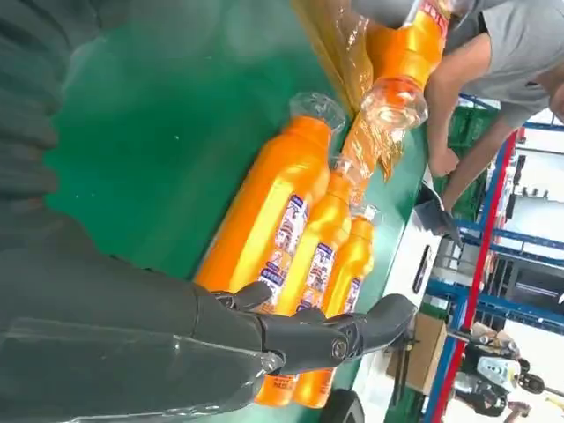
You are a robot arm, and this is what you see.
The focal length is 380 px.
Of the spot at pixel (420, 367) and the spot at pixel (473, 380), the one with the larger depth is the spot at pixel (473, 380).
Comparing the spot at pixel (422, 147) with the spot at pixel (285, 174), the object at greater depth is the spot at pixel (422, 147).
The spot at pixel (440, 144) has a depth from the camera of 0.912 m.
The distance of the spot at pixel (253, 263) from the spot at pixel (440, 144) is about 0.748 m.
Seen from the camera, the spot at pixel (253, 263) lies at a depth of 0.328 m.
